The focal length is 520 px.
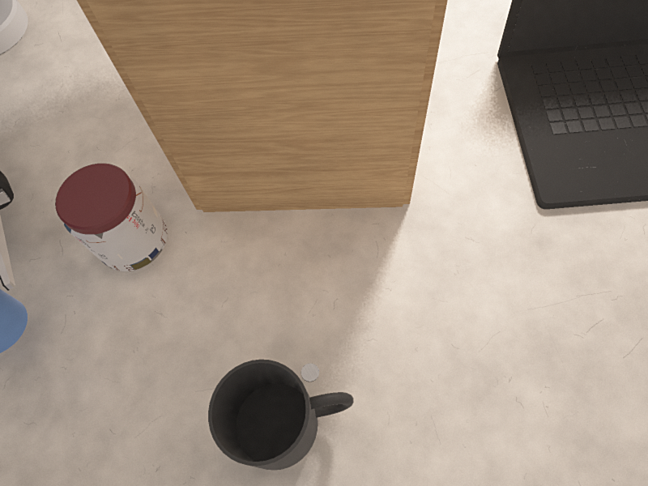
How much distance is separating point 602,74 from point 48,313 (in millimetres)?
719

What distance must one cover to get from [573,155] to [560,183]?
4.2 centimetres

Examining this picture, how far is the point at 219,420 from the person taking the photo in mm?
438

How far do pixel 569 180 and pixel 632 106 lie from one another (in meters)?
0.138

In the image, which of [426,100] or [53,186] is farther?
[53,186]

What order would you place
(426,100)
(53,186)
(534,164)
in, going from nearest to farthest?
(426,100) → (534,164) → (53,186)

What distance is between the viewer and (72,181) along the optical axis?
51.3 centimetres

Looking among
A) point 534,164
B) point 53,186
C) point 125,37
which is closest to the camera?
point 125,37

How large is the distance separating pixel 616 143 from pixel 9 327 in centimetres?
68.0

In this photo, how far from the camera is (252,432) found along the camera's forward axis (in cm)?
49.6

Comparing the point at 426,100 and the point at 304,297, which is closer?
the point at 426,100

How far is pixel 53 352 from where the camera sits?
54.6cm

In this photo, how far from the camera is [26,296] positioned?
1.890 feet

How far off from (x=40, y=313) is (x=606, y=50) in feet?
2.485

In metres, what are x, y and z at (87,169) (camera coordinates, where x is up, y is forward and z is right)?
(0.074, 0.518, -0.238)

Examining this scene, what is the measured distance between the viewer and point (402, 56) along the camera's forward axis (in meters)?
0.390

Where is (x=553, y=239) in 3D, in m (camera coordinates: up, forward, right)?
(0.004, 0.569, 0.254)

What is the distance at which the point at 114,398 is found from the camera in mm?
521

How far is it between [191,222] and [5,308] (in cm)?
20.7

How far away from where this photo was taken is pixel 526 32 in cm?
64.0

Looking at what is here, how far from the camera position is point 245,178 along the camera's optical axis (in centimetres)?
54.3

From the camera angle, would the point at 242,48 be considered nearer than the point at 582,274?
Yes

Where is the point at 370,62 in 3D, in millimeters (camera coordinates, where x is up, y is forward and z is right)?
(138, 396, 36)
